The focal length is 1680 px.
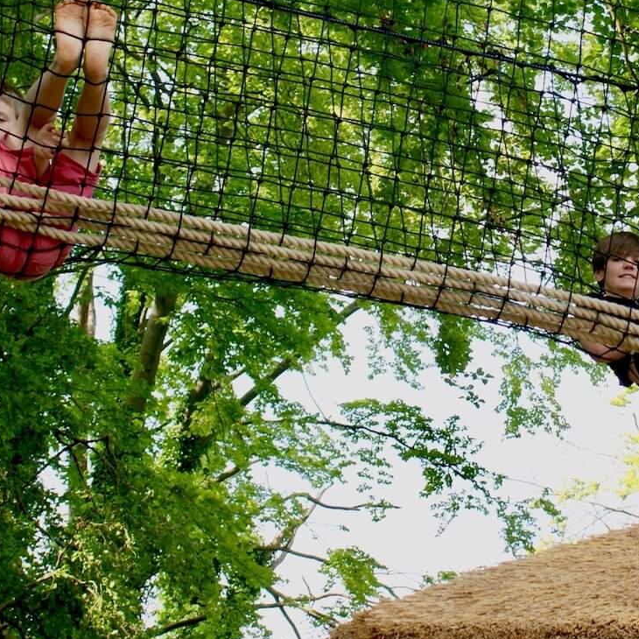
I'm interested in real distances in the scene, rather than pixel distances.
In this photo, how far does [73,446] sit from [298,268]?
728cm

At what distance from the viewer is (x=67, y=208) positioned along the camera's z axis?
14.0ft

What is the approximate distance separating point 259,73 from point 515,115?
351cm

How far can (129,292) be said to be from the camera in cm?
1409

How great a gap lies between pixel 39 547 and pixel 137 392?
149cm

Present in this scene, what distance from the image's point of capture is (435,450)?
41.4 ft

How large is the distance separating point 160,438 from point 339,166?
927cm

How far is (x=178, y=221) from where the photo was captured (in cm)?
435

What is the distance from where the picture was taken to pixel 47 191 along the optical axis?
428 cm

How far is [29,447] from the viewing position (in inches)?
443

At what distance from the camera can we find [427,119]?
10.1 m

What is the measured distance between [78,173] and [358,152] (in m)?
7.14

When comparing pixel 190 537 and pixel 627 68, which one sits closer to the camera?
pixel 627 68

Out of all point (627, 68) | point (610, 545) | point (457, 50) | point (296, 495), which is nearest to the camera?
point (457, 50)

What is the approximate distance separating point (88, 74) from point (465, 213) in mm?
6713

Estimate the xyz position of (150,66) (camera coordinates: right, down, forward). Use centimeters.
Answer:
(-86, -130, 855)

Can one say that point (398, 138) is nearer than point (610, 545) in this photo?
No

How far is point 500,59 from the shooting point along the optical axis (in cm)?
476

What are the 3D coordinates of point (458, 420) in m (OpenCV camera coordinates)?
(1.05, 0.76, 12.78)

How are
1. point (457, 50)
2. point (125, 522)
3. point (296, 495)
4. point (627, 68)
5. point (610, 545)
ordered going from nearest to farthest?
point (457, 50)
point (610, 545)
point (627, 68)
point (125, 522)
point (296, 495)

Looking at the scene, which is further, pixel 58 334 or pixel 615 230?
pixel 58 334

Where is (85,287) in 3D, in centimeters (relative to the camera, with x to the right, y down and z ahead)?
(-205, -28, 1476)

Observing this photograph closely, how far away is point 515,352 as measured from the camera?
13176 mm
